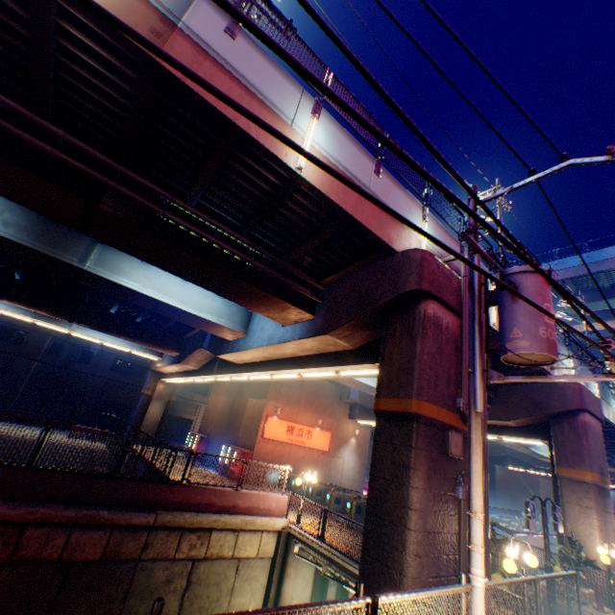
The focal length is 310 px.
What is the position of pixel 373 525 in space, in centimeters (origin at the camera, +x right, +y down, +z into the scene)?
(152, 502, 709)

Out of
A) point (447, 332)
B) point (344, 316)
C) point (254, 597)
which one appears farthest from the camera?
point (254, 597)

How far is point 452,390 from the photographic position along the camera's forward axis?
27.0 feet

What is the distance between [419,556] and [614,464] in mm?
43394

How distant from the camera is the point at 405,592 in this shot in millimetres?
3617

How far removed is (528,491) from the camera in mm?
48094

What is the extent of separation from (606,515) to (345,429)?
1737 centimetres

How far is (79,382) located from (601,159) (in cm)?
4727

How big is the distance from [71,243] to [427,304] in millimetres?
12907

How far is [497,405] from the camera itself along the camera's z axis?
18141 millimetres

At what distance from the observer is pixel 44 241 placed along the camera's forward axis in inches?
441

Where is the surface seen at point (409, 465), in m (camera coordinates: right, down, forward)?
(2.33, 3.59, 6.99)

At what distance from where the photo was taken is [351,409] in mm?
28703

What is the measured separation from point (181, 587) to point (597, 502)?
722 inches

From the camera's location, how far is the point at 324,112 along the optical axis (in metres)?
8.35

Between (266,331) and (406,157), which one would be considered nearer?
(406,157)

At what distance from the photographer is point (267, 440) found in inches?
917

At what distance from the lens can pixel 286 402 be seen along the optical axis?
24969 mm

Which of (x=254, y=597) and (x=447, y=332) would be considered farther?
(x=254, y=597)

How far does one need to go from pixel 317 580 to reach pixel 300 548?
7.26 ft

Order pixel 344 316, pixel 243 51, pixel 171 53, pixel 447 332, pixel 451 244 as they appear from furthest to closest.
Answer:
pixel 451 244 > pixel 344 316 > pixel 447 332 > pixel 243 51 > pixel 171 53

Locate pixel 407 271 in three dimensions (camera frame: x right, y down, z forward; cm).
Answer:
(281, -101, 860)

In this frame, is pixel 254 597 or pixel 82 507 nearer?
pixel 82 507
